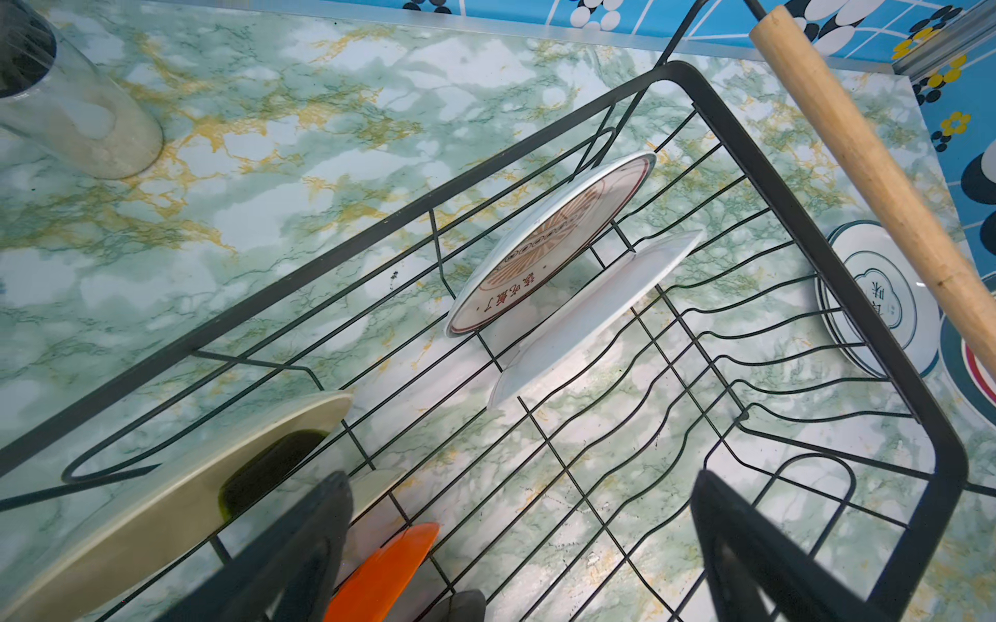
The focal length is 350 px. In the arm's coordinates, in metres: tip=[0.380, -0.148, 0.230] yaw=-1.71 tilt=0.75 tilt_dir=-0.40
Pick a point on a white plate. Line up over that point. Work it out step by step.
White plate: pixel (620, 286)
Where the gripper would land: (457, 419)
Offset right in the image ≈ 0.070 m
Offset up in the image ≈ 0.072 m
Image right, in the arm's axes = (cos(yaw), sin(yaw)) = (cos(-1.71), sin(-1.71)) = (-0.139, -0.990)
Image up, in the arm's axes = (-sin(yaw), cos(yaw)) = (0.990, -0.139)
Move = offset right × image right + offset up × image up = 0.070 × (-0.139, -0.990) + 0.072 × (0.990, -0.139) = (0.062, -0.079) m
Target = tip + move = (0.380, -0.148) + (0.062, -0.079) = (0.442, -0.227) m
Distance to move = √(0.062² + (-0.079)²) = 0.100 m
Already lined up (within 0.02 m)? 0.100 ≥ 0.02, so no
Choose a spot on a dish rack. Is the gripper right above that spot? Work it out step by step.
Dish rack: pixel (724, 394)
Where the gripper would land: (457, 419)
Offset right in the image ≈ 0.266 m
Offset up in the image ≈ 0.017 m
Image right, in the arm's axes = (cos(yaw), sin(yaw)) = (cos(-1.71), sin(-1.71)) = (-0.139, -0.990)
Image up, in the arm's axes = (-sin(yaw), cos(yaw)) = (0.990, -0.139)
Move = offset right × image right + offset up × image up = 0.266 × (-0.139, -0.990) + 0.017 × (0.990, -0.139) = (-0.020, -0.266) m
Target = tip + move = (0.380, -0.148) + (-0.020, -0.266) = (0.360, -0.414) m
Distance to move = √((-0.020)² + (-0.266)²) = 0.267 m
Lined up (within 0.02 m)? 0.267 ≥ 0.02, so no
